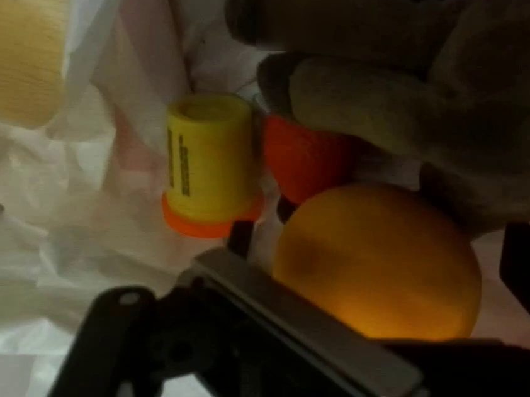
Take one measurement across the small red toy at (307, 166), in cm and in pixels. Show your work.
Real span ≈ 4.2 cm
Edge pixels: (264, 154), (353, 179)
Span in the image = √((353 − 264)² + (179 − 154)²) = 92 px
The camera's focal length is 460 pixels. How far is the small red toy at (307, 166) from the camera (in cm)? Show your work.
Distance from the camera = focal length × real span ÷ span in the image = 460 × 4.2 ÷ 92 = 21.0 cm
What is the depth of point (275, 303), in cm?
9.5
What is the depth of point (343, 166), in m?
0.205
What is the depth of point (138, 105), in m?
0.240
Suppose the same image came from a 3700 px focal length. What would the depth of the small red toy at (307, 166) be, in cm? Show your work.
Distance from the camera = focal length × real span ÷ span in the image = 3700 × 4.2 ÷ 92 = 168.9 cm
